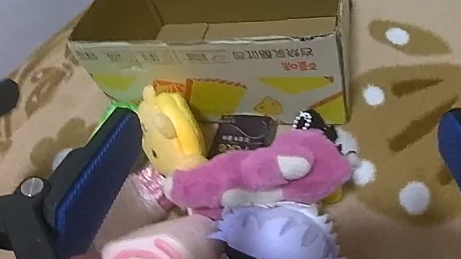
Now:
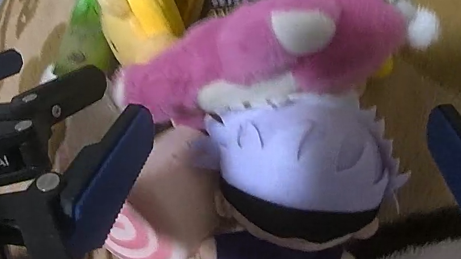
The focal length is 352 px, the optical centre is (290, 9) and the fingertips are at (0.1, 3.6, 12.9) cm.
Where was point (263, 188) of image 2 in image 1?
[256, 251]
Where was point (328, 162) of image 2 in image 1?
[297, 240]
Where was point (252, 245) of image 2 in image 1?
out of view
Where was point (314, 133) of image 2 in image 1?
[290, 223]
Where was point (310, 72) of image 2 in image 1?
[292, 190]
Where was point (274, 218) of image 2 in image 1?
out of view
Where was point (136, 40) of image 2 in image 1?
[176, 154]
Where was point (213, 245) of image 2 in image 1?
out of view
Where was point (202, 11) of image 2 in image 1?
[213, 140]
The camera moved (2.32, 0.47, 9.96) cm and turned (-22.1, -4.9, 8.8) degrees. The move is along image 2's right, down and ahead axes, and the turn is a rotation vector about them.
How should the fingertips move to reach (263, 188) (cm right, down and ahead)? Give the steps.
Same point in image 1: (256, 251)
Lens distortion: too large to triangulate
Depth ≈ 11.4 cm
Right of the camera ≈ -1.0 cm
Down from the camera ≈ 6.4 cm
Offset = (right, down, depth) - fingertips = (-1.0, 6.4, 11.4) - (0.1, 3.6, 12.9) = (-1.1, 2.8, -1.5) cm
Between the fingers? no
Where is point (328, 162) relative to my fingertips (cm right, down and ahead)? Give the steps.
Same point in image 1: (297, 240)
Lens distortion: too large to triangulate
Depth ≈ 11.3 cm
Right of the camera ≈ 1.3 cm
Down from the camera ≈ 5.3 cm
Offset = (right, down, depth) - fingertips = (1.3, 5.3, 11.3) - (0.1, 3.6, 12.9) = (1.2, 1.7, -1.6) cm
Between the fingers? maybe
